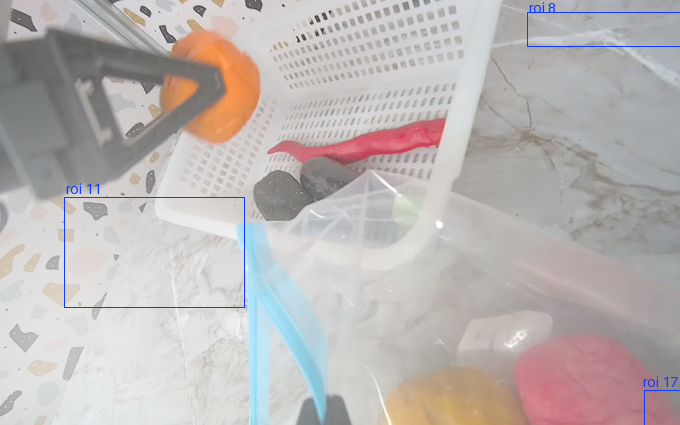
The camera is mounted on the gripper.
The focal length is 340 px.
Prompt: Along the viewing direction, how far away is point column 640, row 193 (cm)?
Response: I'd say 24.3 centimetres.

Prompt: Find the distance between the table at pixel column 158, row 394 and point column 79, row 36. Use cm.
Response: Around 41.4 centimetres, point to point.

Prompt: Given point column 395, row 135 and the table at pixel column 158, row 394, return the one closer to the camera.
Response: That's point column 395, row 135.

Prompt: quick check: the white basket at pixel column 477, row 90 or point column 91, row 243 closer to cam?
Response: That's the white basket at pixel column 477, row 90.

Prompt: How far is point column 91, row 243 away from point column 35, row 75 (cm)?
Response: About 61.6 centimetres apart.

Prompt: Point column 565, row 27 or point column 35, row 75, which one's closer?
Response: Point column 35, row 75 is nearer.

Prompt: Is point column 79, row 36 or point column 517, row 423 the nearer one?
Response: Closer: point column 79, row 36

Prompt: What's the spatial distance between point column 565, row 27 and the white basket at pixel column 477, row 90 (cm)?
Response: It's about 17.9 centimetres.

